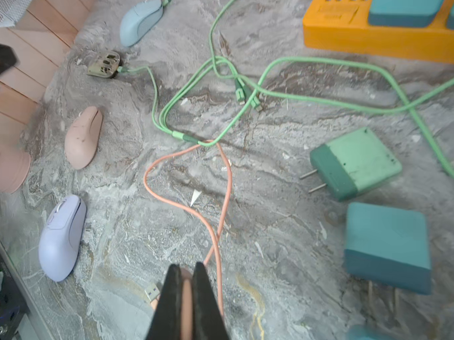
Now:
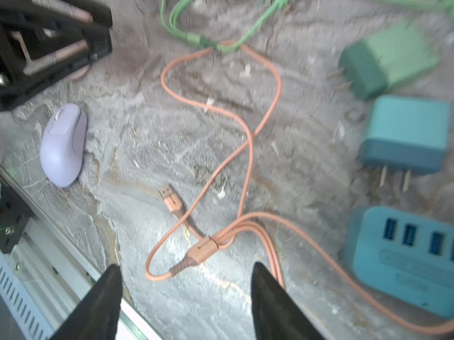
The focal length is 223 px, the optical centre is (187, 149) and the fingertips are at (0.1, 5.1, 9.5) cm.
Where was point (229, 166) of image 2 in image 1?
[214, 267]
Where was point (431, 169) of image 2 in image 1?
[421, 291]
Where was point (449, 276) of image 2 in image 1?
out of view
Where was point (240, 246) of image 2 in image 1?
out of view
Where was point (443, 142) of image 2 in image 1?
[426, 260]
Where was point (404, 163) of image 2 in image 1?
[391, 281]
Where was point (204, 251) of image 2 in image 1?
out of view
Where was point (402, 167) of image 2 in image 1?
[390, 284]
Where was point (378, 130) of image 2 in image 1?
[356, 240]
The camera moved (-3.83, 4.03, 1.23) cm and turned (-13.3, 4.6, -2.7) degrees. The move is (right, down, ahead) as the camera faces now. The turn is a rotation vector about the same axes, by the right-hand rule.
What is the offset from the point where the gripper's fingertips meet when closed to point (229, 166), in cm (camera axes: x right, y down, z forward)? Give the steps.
In image 1: (214, 267)
Lens distortion: small, but non-square pixels can throw off triangulation
Depth by eye ≈ 23.2 cm
Right of the camera ≈ 4.3 cm
Down from the camera ≈ 1.6 cm
Offset = (right, down, depth) − fingertips = (4.3, 1.6, 23.2) − (0.1, 5.1, 9.5) = (4.2, -3.5, 13.7) cm
Would closing now pinch that exact spot? no
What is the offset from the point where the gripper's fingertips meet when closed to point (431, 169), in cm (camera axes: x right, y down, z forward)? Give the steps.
In image 1: (421, 291)
Lens distortion: small
With the camera's turn undone = (421, 291) rotated by (13.3, -4.6, 2.7) degrees = (360, 228)
Shift in x = 360 − 431 = -71 px
Pixels from centre = 360 − 187 = 173 px
Depth = (focal length × move right − pixels from centre × move ahead) / shift = (223 × (-3.83) − 173 × 1.23) / (-71) = (-854.09 − 212.79) / (-71) = -1066.88 / (-71) = 15.0 cm
Right of the camera = (x − centre x) × depth / focal length = (431 − 187) × 15.0 / 223 = 16.4 cm
Down from the camera = (y − centre y) × depth / focal length = (169 − 149) × 15.0 / 223 = 1.3 cm
Offset = (right, down, depth) − fingertips = (16.4, 1.3, 15.0) − (0.1, 5.1, 9.5) = (16.3, -3.8, 5.5) cm
Would closing now pinch that exact spot? no
